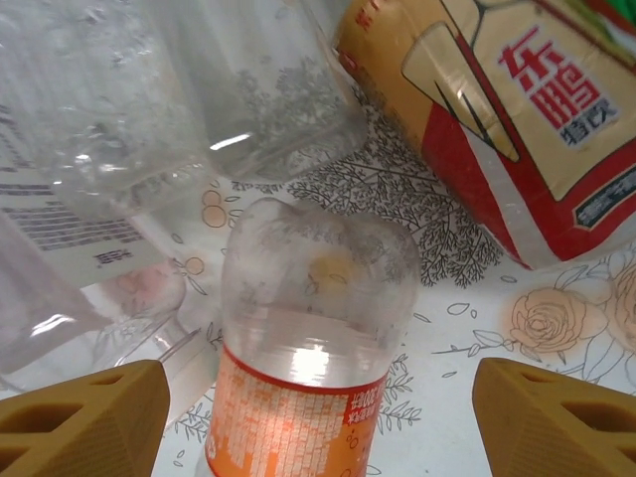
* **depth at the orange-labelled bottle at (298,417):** 10.9 centimeters
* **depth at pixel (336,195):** 15.9 centimeters
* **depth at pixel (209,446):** 12.3 centimeters
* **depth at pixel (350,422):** 11.4 centimeters
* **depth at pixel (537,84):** 9.0 centimeters
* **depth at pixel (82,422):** 6.5 centimeters
